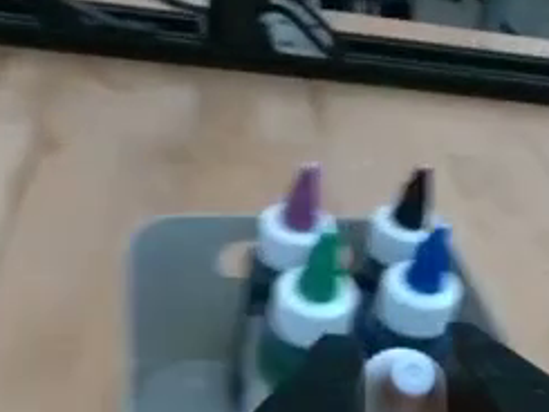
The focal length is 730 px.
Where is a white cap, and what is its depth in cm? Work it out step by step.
Location: (413, 312)
Edge pixels: (380, 292), (456, 311)
Size in pixels = √((456 - 380)² + (311 - 292)²) = 78 px
Real size ≈ 2.7 cm
Depth = focal length · real size / size in pixels = 730 · 2.7 / 78 = 25.3 cm
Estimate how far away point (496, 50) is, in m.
0.716
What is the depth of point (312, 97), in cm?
60.0
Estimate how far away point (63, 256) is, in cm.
38.6
